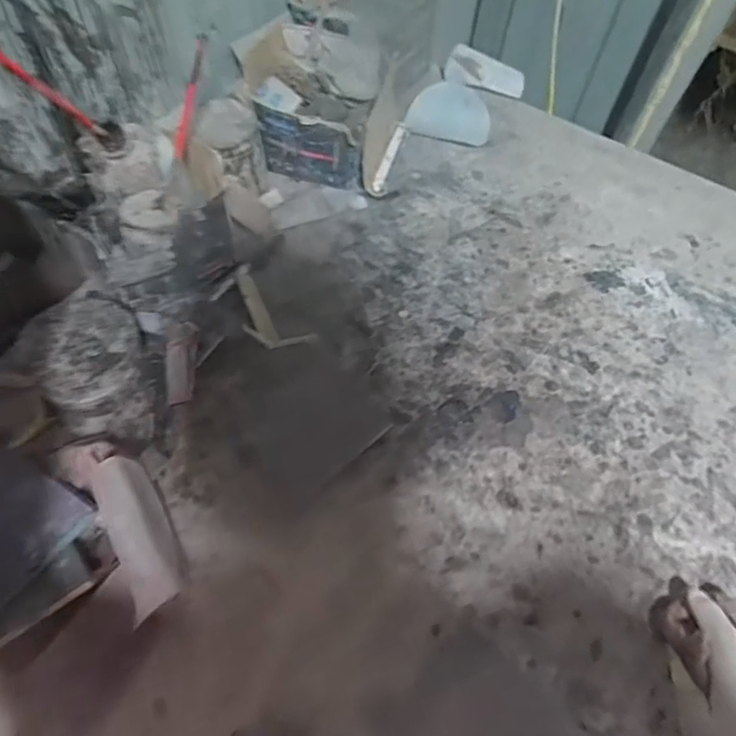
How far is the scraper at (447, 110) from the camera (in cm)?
77.3
